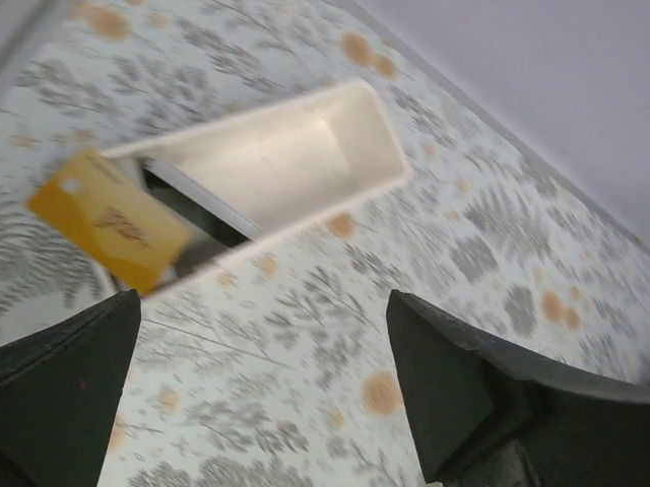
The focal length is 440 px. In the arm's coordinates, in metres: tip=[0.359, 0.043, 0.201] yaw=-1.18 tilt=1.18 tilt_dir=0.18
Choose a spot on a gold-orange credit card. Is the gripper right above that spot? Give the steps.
Gold-orange credit card: at (91, 202)
Where the gripper would land: (151, 333)
Gap right in the picture ≈ -0.052 m
Gap up in the picture ≈ 0.071 m
Picture right, in the arm's axes = (cos(yaw), sin(yaw)) = (cos(-1.18), sin(-1.18)) = (0.381, -0.925)
Picture up, in the arm's axes = (-sin(yaw), cos(yaw)) = (0.925, 0.381)
Move = gap right × picture right + gap up × picture up = -0.052 × (0.381, -0.925) + 0.071 × (0.925, 0.381) = (0.046, 0.075) m
Target = tip + move = (0.359, 0.043) + (0.046, 0.075) = (0.405, 0.118) m
Distance to move = √(0.046² + 0.075²) = 0.088 m
Lined up (within 0.02 m)? 0.088 ≥ 0.02, so no
